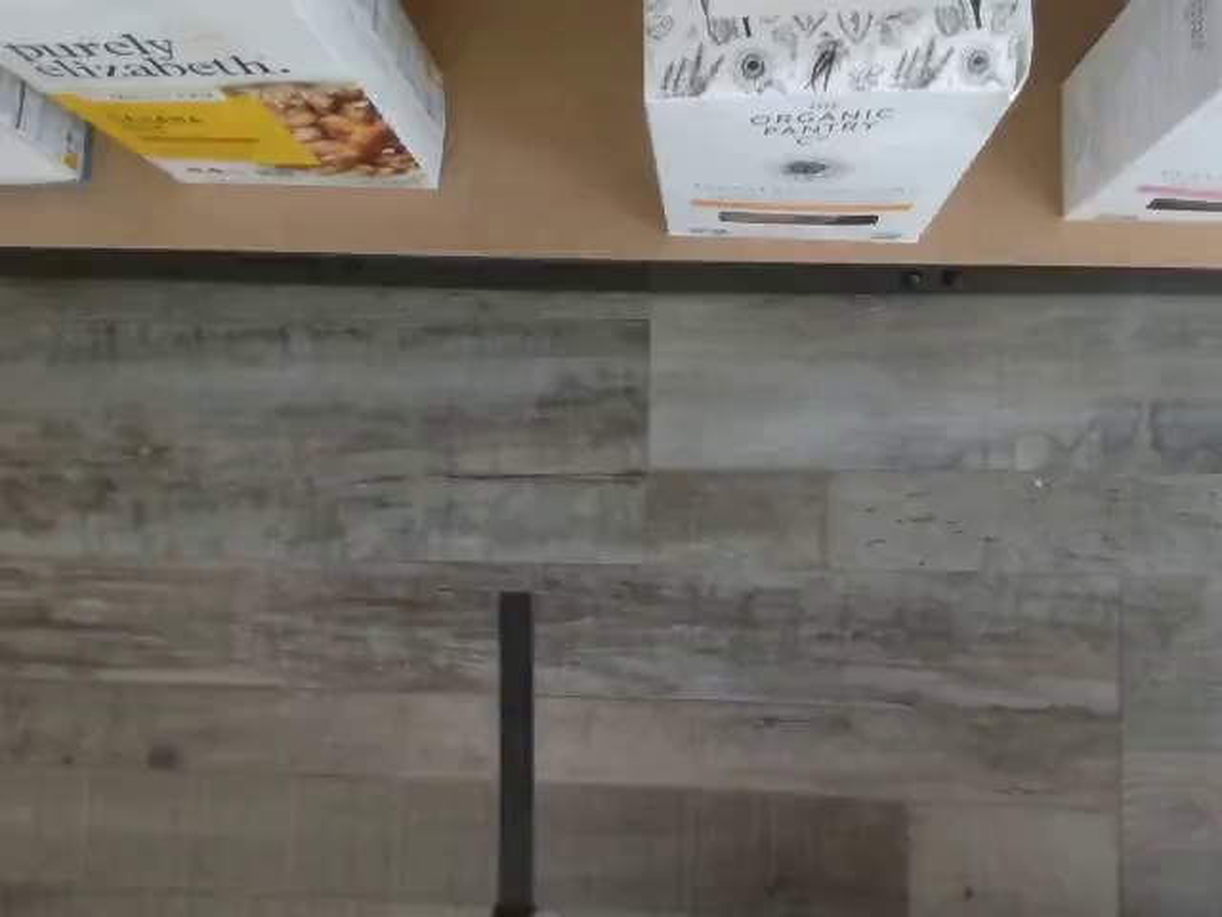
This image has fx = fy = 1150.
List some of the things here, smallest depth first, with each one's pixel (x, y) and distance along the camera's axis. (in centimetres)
- white Organic Pantry box: [795, 119]; 39.3 cm
- white cardboard box: [1142, 111]; 43.8 cm
- white Organic Pantry box: [317, 92]; 44.5 cm
- white cardboard box: [41, 142]; 53.3 cm

